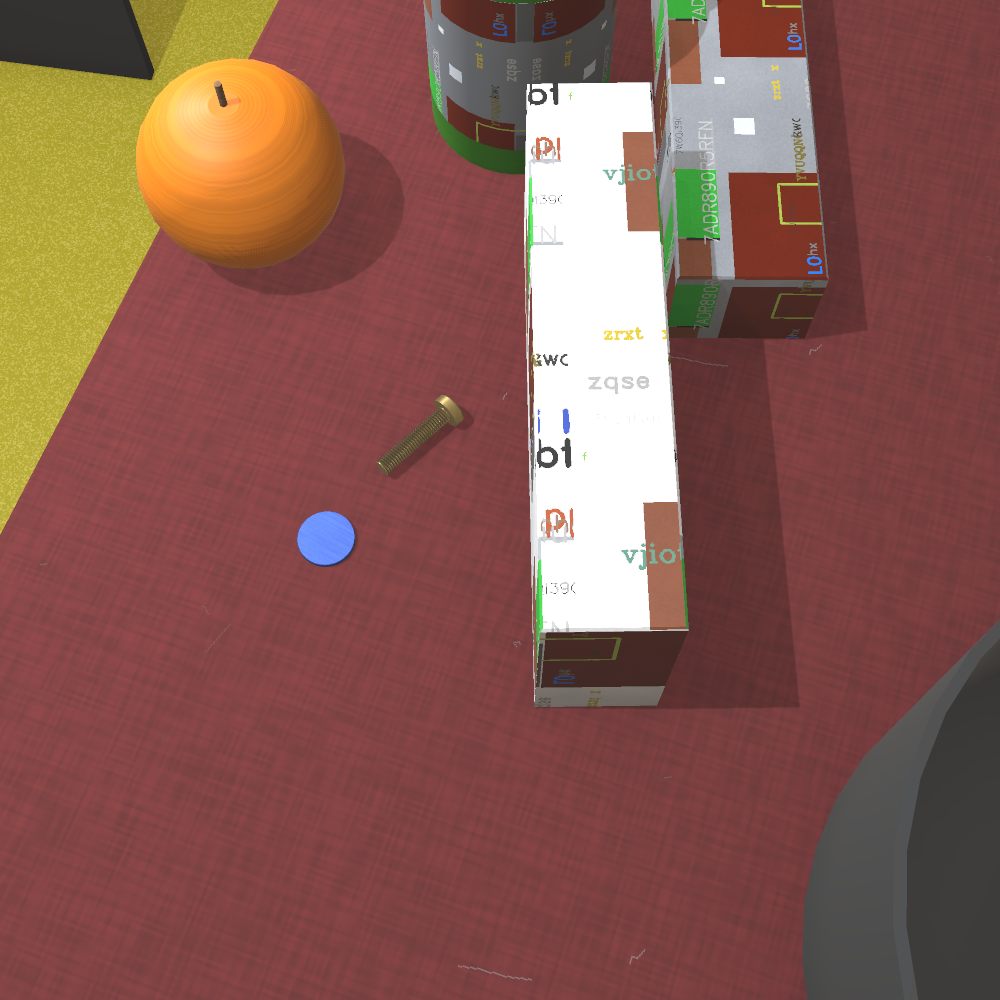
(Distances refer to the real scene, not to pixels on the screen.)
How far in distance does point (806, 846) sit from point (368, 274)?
0.823 ft

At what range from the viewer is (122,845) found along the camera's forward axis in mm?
420

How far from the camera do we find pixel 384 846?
0.420 m

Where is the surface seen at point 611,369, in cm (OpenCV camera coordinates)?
(3.2, -3.7, 38.7)

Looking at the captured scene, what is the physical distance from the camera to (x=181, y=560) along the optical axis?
1.495 ft

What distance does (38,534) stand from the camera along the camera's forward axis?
46.0 centimetres

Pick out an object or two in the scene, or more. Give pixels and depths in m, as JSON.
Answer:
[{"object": "coin", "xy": [326, 539], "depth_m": 0.456}]

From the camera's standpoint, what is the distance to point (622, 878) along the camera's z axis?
1.363 feet

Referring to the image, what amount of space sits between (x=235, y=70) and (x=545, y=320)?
150 millimetres

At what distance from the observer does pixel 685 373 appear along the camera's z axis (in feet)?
1.580

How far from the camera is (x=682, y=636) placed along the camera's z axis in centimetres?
36.4

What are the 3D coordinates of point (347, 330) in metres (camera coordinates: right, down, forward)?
(-0.055, -0.061, 0.489)

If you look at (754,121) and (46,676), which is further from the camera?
(754,121)

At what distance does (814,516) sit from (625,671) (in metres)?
0.105

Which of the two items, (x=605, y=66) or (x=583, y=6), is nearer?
(x=583, y=6)

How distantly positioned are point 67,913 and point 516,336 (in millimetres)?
243

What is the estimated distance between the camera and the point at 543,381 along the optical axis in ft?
1.266
